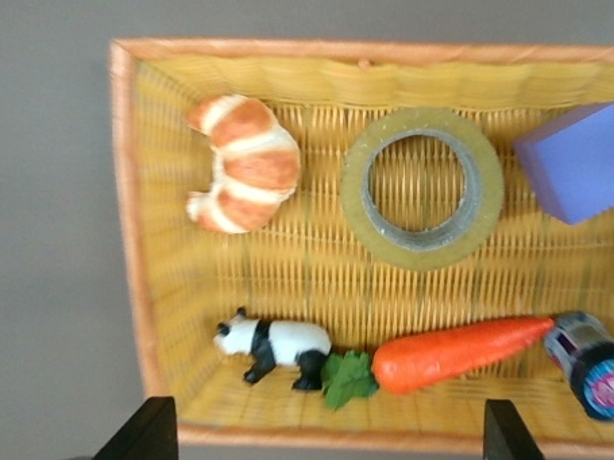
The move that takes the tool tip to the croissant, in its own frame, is 63mm left, 91mm up and 198mm forward.
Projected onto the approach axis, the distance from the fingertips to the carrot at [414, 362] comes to 231mm.
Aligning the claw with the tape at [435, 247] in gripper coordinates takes 60mm right and 34mm up.
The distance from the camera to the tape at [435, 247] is 364mm.
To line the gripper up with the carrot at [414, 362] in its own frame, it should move 49mm right and 57mm down.
